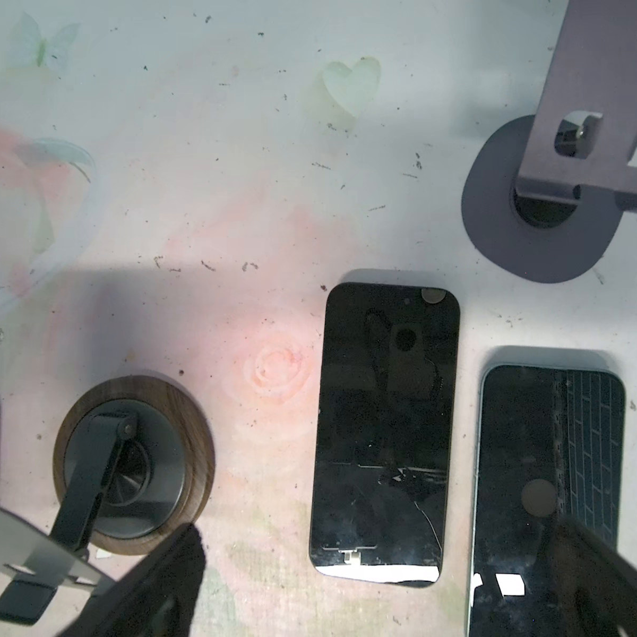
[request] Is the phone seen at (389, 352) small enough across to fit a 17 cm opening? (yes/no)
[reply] yes
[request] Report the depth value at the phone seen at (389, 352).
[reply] In this image, the depth of the phone seen at (389, 352) is roughly 19 cm.
